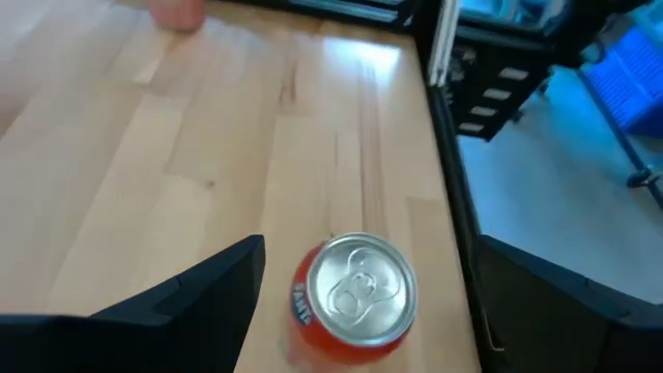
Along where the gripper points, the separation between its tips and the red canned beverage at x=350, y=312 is 1.0 in.
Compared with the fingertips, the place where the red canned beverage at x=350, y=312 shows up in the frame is lower.
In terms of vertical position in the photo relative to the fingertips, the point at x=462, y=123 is further up.
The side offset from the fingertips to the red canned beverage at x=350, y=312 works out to 0.1 in left.
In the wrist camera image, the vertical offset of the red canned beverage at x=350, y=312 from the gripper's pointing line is 1.9 in down.
